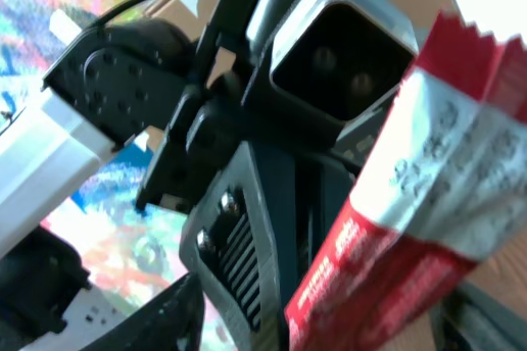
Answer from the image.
### Along the viewing direction, how far away is the bigger packet?
1.9 inches or so.

### Which way should you move, and how far in each direction, so you point directly at the bigger packet?
Translate 1.1 inches right and 2.3 inches up.

